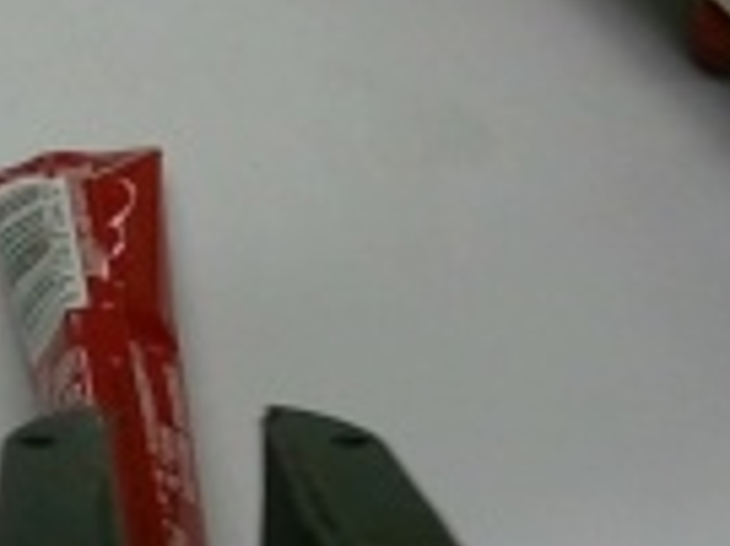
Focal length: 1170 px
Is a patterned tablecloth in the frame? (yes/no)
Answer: No
